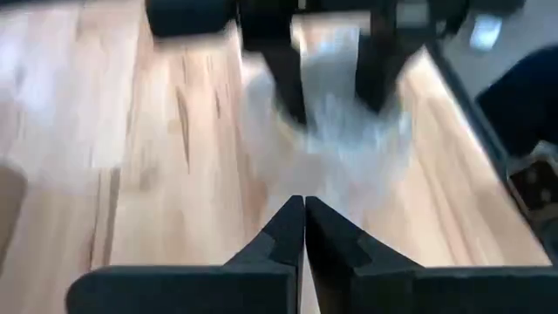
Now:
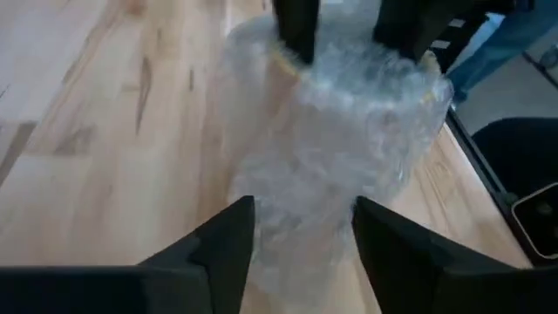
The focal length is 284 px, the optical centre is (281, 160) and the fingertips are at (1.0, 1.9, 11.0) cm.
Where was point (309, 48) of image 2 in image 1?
[302, 114]
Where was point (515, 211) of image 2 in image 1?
[510, 178]
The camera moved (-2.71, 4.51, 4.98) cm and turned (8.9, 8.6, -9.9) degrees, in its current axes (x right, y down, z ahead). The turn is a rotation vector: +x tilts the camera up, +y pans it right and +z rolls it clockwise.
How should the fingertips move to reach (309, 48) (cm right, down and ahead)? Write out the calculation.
Same point in image 1: (302, 114)
Lens distortion: small
Corrected for the turn = (302, 114) rotated by (-8.9, -8.6, 9.9) degrees = (263, 159)
Parallax in y = 159 - 48 = 111 px
Pixels from centre = 159 - 160 = -1 px
Depth = (focal length * move down - pixels from centre * move ahead) / parallax = (284 * 4.51 - (-1) * 4.98) / 111 = (1280.84 - (-4.98)) / 111 = 1285.82 / 111 = 11.6 cm
Right of the camera = (x - centre x) * depth / focal length = (309 - 281) * 11.6 / 284 = 1.1 cm
Down from the camera = (y - centre y) * depth / focal length = (48 - 160) * 11.6 / 284 = -4.6 cm
Offset = (right, down, depth) - fingertips = (1.1, -4.6, 11.6) - (1.0, 1.9, 11.0) = (0.1, -6.5, 0.6) cm
If I closed now, would that point be between the fingertips? no
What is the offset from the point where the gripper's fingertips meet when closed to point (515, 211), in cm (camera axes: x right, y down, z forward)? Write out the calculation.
Same point in image 1: (510, 178)
Lens distortion: small
Corrected for the turn = (510, 178) rotated by (-8.9, -8.6, 9.9) degrees = (443, 252)
Parallax in x = 443 - 515 = -72 px
Pixels from centre = 443 - 281 = 162 px
Depth = (focal length * move right - pixels from centre * move ahead) / parallax = (284 * (-2.71) - 162 * 4.98) / (-72) = (-769.64 - 806.76) / (-72) = -1576.4 / (-72) = 21.9 cm
Right of the camera: about 18.4 cm
Down from the camera: about 4.0 cm
Offset = (right, down, depth) - fingertips = (18.4, 4.0, 21.9) - (1.0, 1.9, 11.0) = (17.4, 2.1, 10.9) cm
If I closed now, would that point be between the fingertips? no
